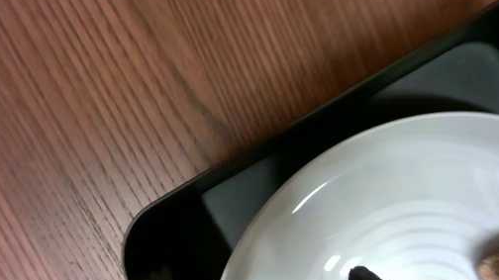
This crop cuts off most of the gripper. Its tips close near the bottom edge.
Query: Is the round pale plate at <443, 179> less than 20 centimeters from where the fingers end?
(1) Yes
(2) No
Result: 1
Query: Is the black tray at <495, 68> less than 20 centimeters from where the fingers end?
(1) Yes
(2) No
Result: 1
